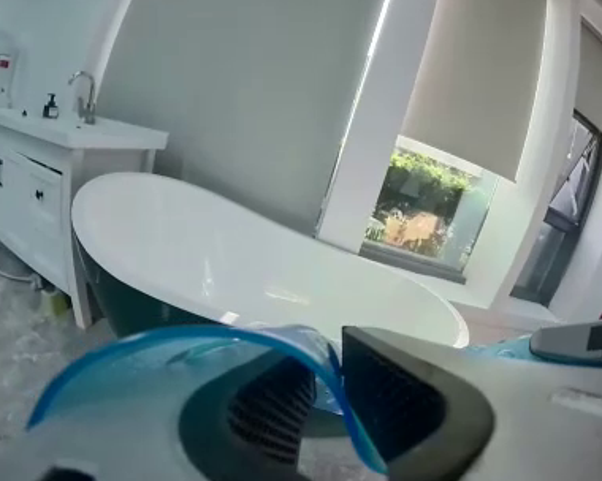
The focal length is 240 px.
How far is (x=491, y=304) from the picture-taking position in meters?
1.06

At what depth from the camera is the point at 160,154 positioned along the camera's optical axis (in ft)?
3.73

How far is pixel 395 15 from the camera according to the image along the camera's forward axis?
2.360ft

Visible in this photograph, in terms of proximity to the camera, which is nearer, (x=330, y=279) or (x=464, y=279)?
(x=330, y=279)

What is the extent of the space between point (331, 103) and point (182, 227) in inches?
32.86

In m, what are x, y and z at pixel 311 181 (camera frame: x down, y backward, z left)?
(-0.284, -1.115, -0.048)

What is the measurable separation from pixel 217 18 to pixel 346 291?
1.49m

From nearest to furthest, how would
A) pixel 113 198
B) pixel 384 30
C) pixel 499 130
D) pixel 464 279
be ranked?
pixel 113 198
pixel 384 30
pixel 499 130
pixel 464 279

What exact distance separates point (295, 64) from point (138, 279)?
1076mm

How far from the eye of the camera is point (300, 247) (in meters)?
1.02

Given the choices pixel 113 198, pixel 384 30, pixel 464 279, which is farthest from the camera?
pixel 464 279

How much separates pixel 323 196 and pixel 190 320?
0.87 metres

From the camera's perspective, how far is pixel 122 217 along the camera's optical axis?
1.885 ft

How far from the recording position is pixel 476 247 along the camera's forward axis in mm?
1303

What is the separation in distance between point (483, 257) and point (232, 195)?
58.31 inches

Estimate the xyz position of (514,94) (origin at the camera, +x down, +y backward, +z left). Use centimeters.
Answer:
(-76.5, -85.2, -114.2)

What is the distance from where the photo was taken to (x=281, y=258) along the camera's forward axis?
3.366 feet

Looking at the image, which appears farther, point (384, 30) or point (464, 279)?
point (464, 279)

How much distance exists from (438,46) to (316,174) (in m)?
0.91

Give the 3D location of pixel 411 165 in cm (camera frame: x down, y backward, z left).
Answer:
(-42.4, -123.4, -62.8)

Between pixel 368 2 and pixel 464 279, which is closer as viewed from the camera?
pixel 368 2

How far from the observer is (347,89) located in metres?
0.95

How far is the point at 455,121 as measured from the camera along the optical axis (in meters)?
0.96
